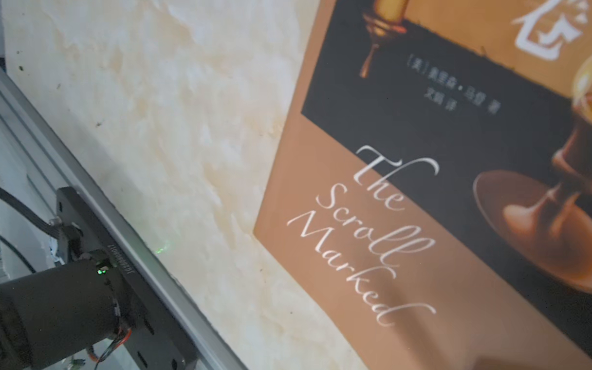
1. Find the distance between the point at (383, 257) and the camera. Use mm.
about 106 mm
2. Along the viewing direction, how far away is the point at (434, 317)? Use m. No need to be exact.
about 0.09 m
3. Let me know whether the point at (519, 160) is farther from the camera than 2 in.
yep
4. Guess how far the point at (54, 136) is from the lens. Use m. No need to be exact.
about 0.34 m
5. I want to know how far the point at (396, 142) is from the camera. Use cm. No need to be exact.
about 9 cm
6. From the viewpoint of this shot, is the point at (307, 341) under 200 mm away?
yep
